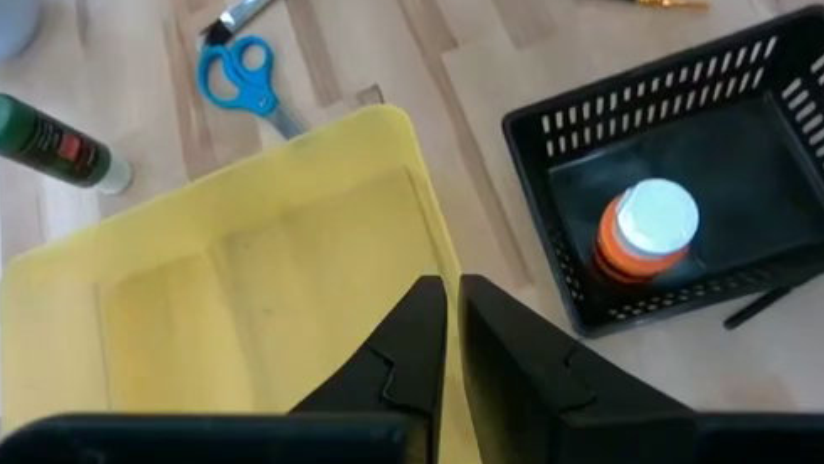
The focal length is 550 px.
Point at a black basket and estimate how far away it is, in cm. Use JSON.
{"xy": [760, 118], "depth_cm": 28.4}
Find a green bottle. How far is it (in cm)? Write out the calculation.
Pixel: (14, 130)
Edges: (38, 171), (62, 123)
Span in pixels = sqrt((62 - 38)^2 + (171 - 123)^2) = 54 px
Physical span: about 3.2 cm
Distance from the camera = focal length * physical span / span in pixels = 550 * 3.2 / 54 = 32.6 cm
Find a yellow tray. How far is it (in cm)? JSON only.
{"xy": [204, 303], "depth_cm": 34.3}
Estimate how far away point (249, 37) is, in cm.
38.8
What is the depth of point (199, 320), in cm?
34.0
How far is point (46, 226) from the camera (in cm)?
39.6
